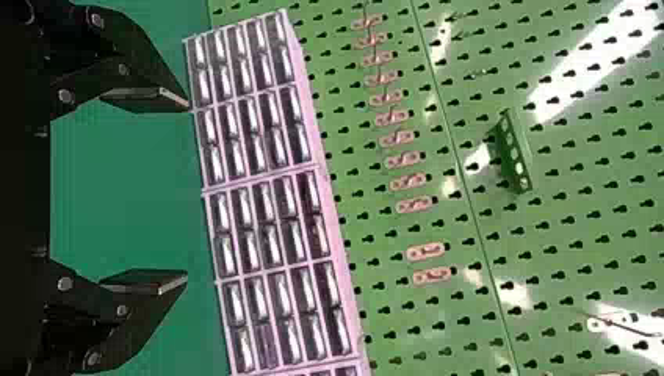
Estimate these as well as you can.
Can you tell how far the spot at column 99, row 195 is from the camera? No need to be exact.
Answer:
15 inches
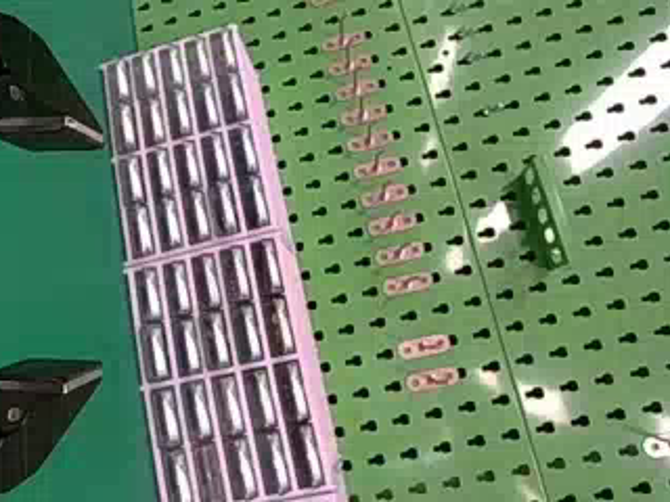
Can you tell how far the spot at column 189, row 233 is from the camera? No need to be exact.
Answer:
24 inches
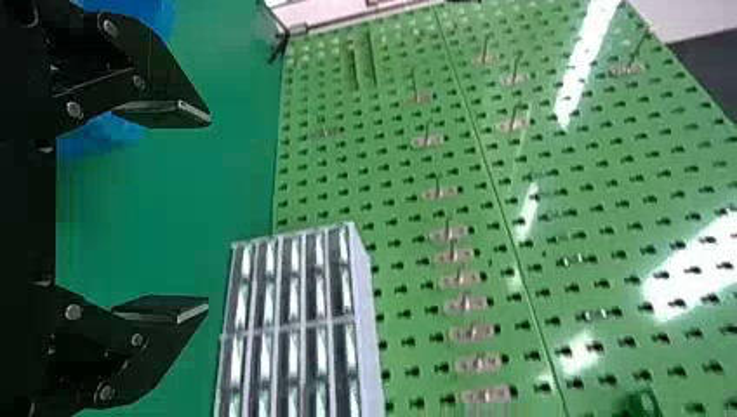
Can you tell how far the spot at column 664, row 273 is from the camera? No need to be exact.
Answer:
25 inches
